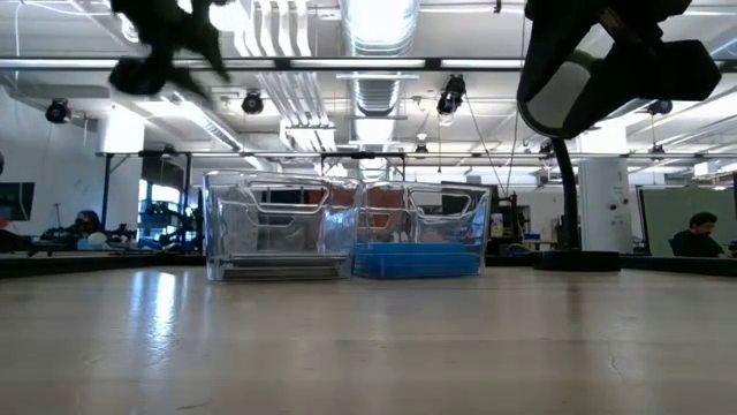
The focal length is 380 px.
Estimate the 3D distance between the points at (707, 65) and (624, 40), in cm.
5.4
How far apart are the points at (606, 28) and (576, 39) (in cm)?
7.2
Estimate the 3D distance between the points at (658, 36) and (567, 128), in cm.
8.0
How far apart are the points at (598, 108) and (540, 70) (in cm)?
5.5
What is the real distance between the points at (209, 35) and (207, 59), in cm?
3.4
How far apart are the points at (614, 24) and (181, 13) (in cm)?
46.9
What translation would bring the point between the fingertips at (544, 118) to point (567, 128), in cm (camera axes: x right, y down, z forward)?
2.0, 0.6, 0.8
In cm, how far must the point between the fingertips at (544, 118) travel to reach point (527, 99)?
2.5
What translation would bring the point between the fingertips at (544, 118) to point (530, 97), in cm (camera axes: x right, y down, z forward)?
-1.7, -1.0, -1.6
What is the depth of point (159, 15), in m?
0.425
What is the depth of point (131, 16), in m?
0.431
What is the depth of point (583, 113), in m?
0.269
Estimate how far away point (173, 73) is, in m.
0.461
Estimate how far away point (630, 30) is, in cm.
26.1
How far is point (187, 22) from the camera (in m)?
0.436
